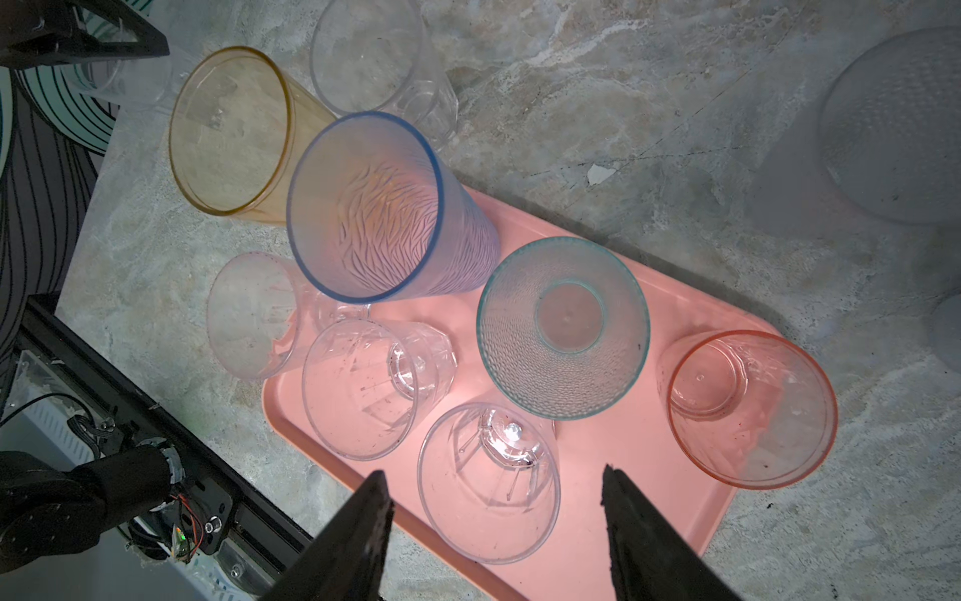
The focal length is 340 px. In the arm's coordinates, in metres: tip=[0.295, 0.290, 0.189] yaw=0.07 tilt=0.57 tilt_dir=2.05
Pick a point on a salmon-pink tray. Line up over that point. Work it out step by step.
Salmon-pink tray: at (625, 436)
Where the gripper would land: (547, 377)
Error right in the image ≈ 0.058 m
Error up in the image ≈ -0.039 m
Image right, in the arm's axes = (cos(yaw), sin(yaw)) = (cos(0.07), sin(0.07)) = (0.998, 0.070)
Image up, in the arm's axes = (-sin(yaw), cos(yaw)) = (-0.070, 0.998)
Move = error right * image right + error up * image up = 0.058 * (0.998, 0.070) + (-0.039) * (-0.070, 0.998) = (0.061, -0.035) m
New position = tip + move = (0.295, 0.290) + (0.061, -0.035) = (0.356, 0.255) m
Distance to move = sqrt(0.061^2 + (-0.035)^2) = 0.070 m
Lined up to begin with (within 0.02 m)? 0.070 >= 0.02, so no
